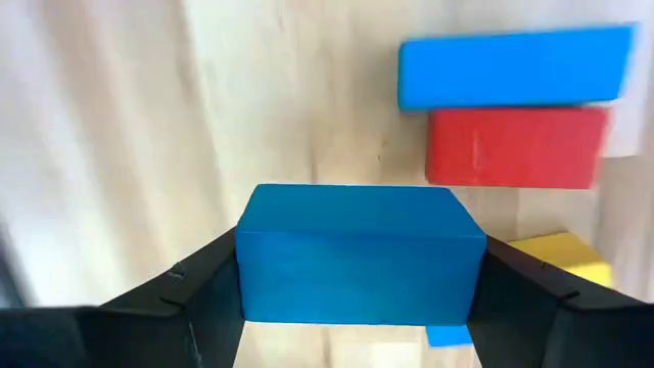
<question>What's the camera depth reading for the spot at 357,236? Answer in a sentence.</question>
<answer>Looking through the camera, the spot at 357,236 is about 81 millimetres away.</answer>
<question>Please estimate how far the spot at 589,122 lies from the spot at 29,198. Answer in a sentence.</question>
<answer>The Euclidean distance from the spot at 589,122 to the spot at 29,198 measures 282 millimetres.</answer>
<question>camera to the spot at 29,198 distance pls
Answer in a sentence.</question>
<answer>The distance between the lens and the spot at 29,198 is 192 millimetres.</answer>
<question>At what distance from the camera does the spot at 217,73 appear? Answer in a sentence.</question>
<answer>In this image, the depth of the spot at 217,73 is roughly 154 millimetres.</answer>
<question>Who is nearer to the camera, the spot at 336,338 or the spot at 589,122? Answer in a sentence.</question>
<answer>Of the spot at 336,338 and the spot at 589,122, the camera is closer to the spot at 589,122.</answer>
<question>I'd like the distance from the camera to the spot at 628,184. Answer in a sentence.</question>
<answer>In this image, the depth of the spot at 628,184 is roughly 141 millimetres.</answer>
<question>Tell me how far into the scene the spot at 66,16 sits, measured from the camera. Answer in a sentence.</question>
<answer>The z-distance from the camera to the spot at 66,16 is 157 millimetres.</answer>
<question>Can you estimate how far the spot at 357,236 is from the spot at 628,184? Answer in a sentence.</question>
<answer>The actual distance between the spot at 628,184 and the spot at 357,236 is close to 137 millimetres.</answer>
